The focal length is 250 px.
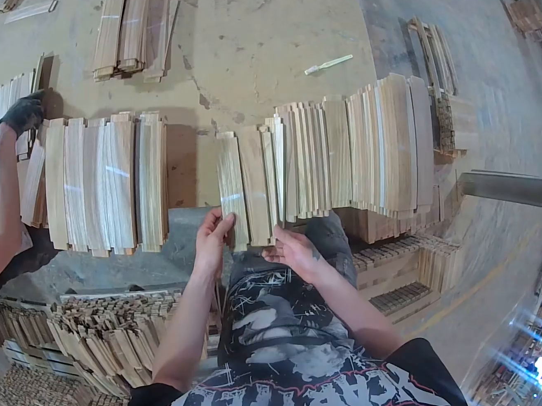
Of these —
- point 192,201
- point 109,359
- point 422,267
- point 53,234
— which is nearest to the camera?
point 53,234

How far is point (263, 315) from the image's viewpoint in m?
0.43

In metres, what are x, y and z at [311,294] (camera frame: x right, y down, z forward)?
(0.084, 0.185, 0.489)

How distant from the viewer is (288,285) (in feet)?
1.69

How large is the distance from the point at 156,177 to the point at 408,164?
42.6 centimetres

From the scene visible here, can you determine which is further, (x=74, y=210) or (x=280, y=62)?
(x=280, y=62)

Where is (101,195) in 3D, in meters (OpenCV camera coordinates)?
(-0.285, -0.011, 0.360)

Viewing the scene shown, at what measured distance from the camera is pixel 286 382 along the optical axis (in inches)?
9.61

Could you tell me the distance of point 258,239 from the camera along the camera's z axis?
0.50 metres

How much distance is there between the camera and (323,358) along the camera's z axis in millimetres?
299

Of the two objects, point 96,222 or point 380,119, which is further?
point 380,119

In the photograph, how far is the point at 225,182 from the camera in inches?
19.60

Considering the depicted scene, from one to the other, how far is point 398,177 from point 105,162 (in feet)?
1.59

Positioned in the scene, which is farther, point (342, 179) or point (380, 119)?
point (342, 179)

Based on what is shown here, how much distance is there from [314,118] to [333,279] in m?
0.33

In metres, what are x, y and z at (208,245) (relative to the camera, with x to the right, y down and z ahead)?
(-0.113, 0.078, 0.444)

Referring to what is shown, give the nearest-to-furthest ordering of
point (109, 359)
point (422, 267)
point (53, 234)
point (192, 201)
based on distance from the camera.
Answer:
point (53, 234) < point (192, 201) < point (109, 359) < point (422, 267)

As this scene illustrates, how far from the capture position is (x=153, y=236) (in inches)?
16.13

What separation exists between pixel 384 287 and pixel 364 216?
463 millimetres

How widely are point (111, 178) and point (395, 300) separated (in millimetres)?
1658

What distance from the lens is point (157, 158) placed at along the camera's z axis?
394 millimetres

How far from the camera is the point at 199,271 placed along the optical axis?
428 mm

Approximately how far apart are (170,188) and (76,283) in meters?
1.35
